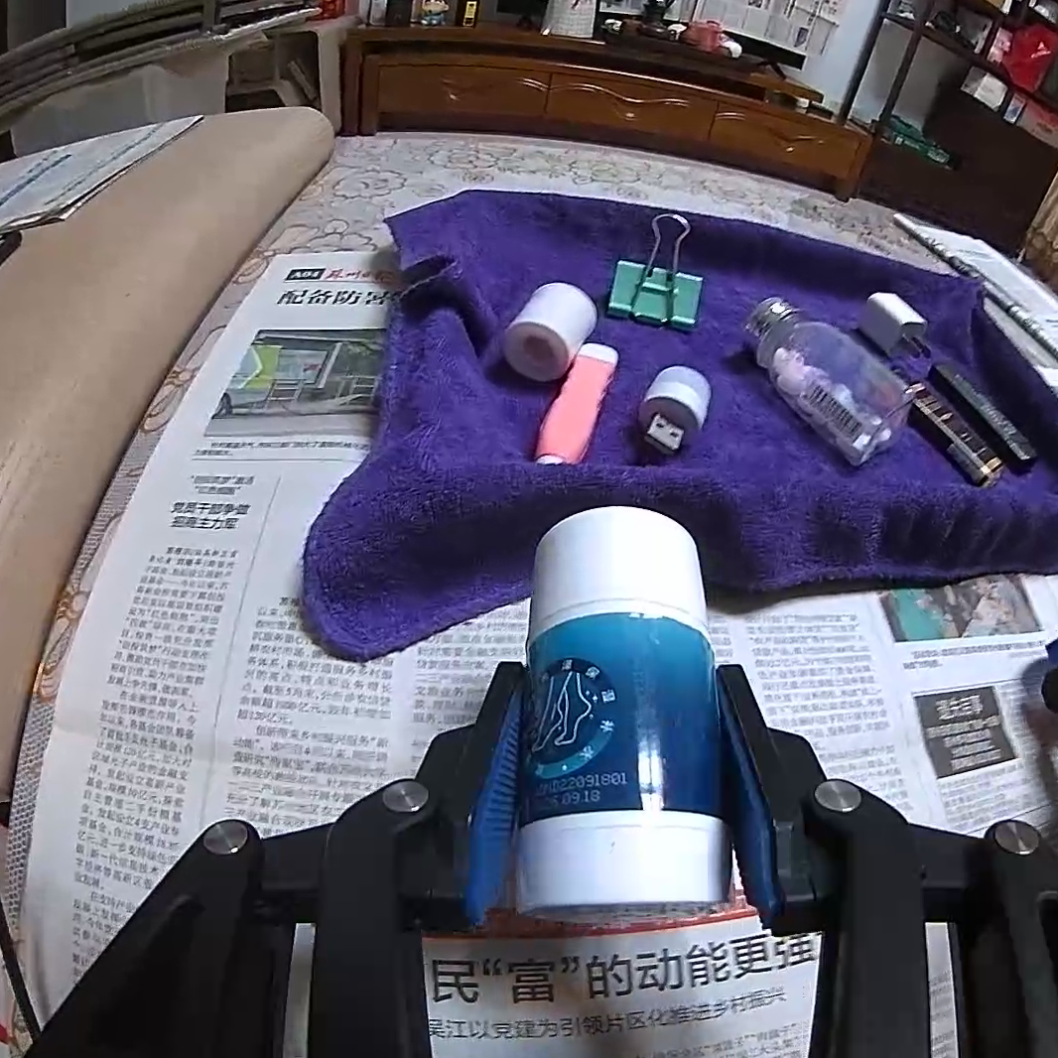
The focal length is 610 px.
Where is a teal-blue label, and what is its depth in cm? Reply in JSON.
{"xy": [619, 704], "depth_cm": 9.2}
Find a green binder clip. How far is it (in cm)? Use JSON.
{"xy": [658, 296], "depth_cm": 27.7}
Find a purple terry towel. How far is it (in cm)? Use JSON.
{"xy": [438, 524], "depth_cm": 15.5}
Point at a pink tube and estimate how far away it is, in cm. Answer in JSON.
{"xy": [570, 422], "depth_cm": 20.1}
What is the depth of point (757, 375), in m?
0.270
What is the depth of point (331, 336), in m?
0.239
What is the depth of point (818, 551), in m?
0.189
